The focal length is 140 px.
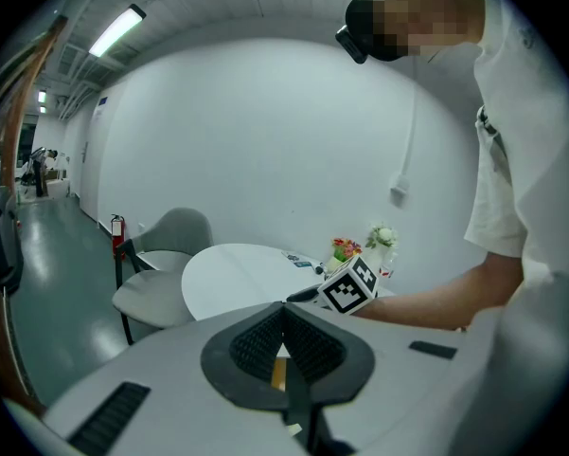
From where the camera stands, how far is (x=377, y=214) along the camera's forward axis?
740mm

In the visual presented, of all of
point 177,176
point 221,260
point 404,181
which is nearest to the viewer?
point 221,260

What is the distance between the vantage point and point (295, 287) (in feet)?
1.624

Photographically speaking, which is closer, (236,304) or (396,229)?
(236,304)

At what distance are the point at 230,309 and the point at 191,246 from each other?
636 millimetres

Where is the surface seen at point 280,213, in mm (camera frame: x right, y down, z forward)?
(-21, -80, 800)

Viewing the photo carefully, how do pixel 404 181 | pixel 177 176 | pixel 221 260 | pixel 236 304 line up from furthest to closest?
pixel 177 176 > pixel 404 181 > pixel 221 260 > pixel 236 304

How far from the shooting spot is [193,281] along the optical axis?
0.340 meters

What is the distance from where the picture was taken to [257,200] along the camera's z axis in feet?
2.630

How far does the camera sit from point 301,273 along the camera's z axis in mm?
610

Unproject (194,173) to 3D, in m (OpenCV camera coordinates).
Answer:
(-0.592, -0.361, 0.819)

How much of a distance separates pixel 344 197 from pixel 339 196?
0.089 ft

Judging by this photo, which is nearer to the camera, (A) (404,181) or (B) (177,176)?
(A) (404,181)

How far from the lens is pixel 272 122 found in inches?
28.32

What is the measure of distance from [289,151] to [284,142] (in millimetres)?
58

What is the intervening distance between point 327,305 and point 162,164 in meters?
1.336

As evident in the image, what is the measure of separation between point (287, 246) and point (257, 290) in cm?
43.5

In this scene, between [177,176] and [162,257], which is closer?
[177,176]

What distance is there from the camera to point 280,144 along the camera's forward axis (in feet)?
2.418

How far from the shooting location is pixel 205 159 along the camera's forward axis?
795mm

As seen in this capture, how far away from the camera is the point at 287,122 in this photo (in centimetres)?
71.1

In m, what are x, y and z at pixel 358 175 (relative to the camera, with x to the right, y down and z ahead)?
(0.409, -0.289, 0.720)

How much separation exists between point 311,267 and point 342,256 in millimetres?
168
